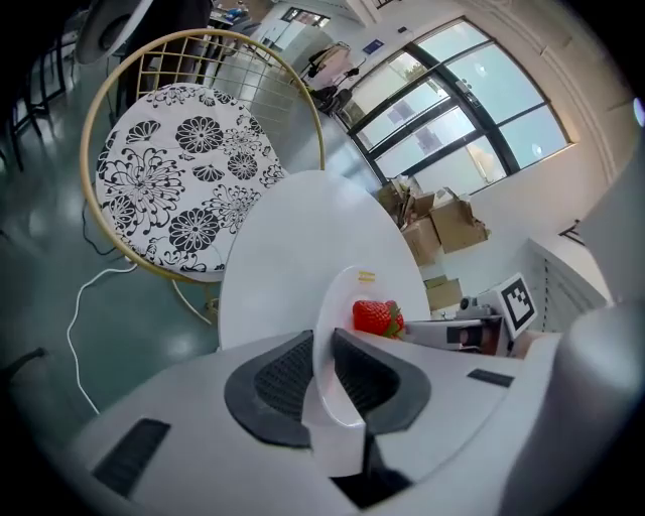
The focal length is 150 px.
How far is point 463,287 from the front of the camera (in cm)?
260.8

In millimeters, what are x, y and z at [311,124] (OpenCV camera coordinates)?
(-227, -2348, 2182)

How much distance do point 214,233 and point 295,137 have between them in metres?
2.251

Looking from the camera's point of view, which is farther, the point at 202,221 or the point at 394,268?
the point at 394,268

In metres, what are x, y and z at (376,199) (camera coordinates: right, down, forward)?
(0.985, -1.112, 2.722)

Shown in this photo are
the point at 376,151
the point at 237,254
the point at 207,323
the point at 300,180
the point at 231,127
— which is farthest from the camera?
the point at 376,151

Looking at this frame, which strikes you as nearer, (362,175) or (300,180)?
(300,180)

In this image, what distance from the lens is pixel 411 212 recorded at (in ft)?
7.704

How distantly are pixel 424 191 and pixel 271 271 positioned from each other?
12.050 feet

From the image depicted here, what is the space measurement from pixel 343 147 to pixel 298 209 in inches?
129.42

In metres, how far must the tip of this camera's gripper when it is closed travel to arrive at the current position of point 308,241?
0.088

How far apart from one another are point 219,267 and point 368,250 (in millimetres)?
254

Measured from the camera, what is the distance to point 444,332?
0.460ft

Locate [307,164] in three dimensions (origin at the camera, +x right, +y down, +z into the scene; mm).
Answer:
(-216, -1185, 1769)

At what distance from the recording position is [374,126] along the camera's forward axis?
8.987 feet

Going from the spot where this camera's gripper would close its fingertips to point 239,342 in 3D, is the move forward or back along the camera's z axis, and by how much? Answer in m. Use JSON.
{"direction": "back", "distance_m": 0.027}

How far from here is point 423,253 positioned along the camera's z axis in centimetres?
200.7

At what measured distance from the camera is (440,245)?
2.300m

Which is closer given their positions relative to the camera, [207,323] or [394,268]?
[394,268]

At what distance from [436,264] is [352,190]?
345.2cm

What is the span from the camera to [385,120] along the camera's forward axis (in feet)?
8.373

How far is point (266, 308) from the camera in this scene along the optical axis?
0.339 ft

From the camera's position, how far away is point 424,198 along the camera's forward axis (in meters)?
2.265

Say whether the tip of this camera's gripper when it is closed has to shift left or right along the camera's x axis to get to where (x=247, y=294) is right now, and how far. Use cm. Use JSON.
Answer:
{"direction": "left", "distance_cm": 6.2}

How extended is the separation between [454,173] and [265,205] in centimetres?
376.0

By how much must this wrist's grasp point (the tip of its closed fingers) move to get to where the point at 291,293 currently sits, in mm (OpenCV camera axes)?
(-35, -23, 13)

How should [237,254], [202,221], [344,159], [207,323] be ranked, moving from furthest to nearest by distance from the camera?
[344,159] → [207,323] → [202,221] → [237,254]
